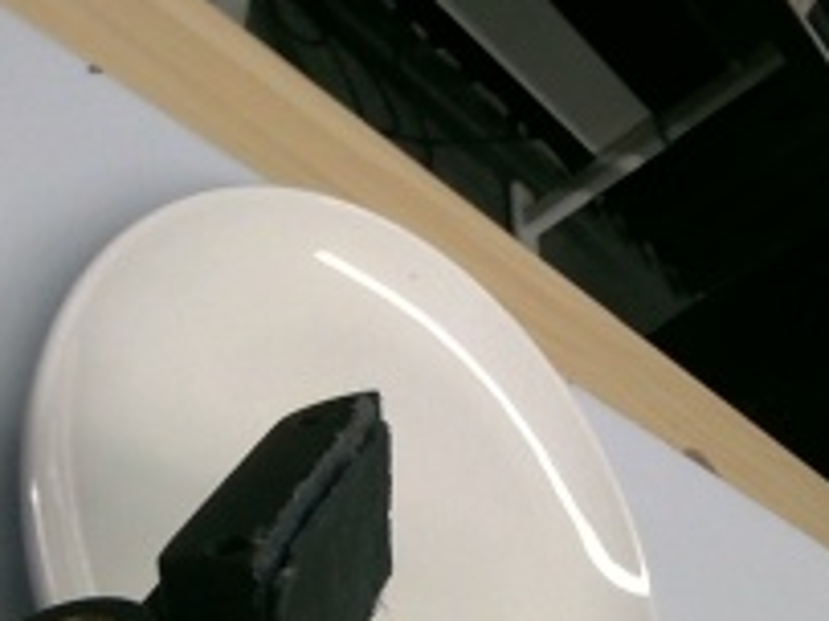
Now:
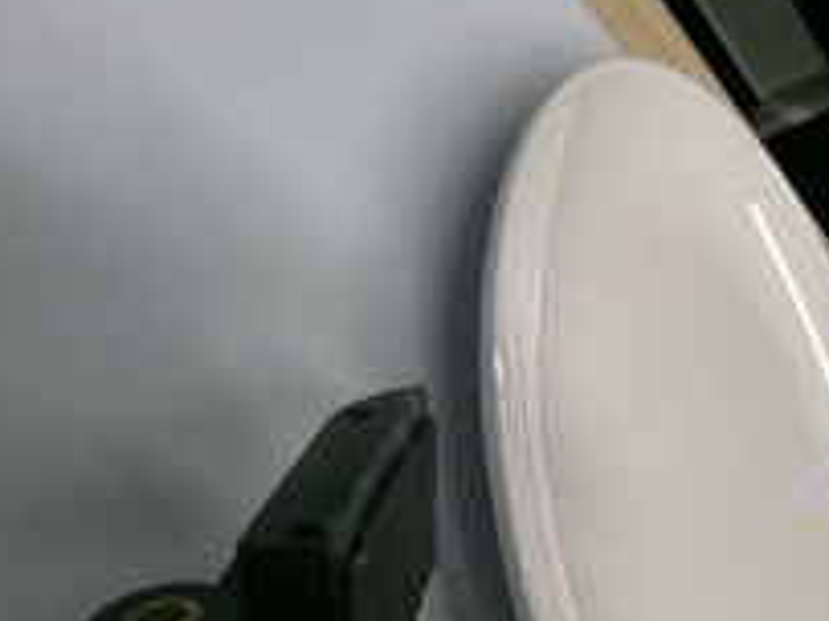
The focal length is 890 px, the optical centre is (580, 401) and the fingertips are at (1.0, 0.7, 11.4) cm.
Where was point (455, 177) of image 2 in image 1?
[27, 304]
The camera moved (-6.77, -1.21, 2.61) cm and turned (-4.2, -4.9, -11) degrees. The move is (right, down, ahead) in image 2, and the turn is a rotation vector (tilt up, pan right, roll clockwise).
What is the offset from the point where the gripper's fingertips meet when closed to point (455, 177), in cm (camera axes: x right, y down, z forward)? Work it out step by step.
Match in image 1: (27, 304)
Lens distortion: small
Without the rotation = (27, 304) rotated by (4.2, 4.9, 11) degrees = (153, 150)
Disparity in x = 153 - 455 = -302 px
Pixels from centre = 153 - 580 = -427 px
Depth = (focal length * move right - pixels from centre * move ahead) / disparity = (890 * (-6.77) - (-427) * 2.61) / (-302) = (-6025.3 - (-1114.47)) / (-302) = -4910.83 / (-302) = 16.3 cm
Right of the camera = (x - centre x) * depth / focal length = (455 - 580) * 16.3 / 890 = -2.3 cm
Down from the camera = (y - centre y) * depth / focal length = (177 - 401) * 16.3 / 890 = -4.1 cm
Offset = (right, down, depth) - fingertips = (-2.3, -4.1, 16.3) - (1.0, 0.7, 11.4) = (-3.3, -4.8, 4.9) cm
Is that point where the fingertips would close? no
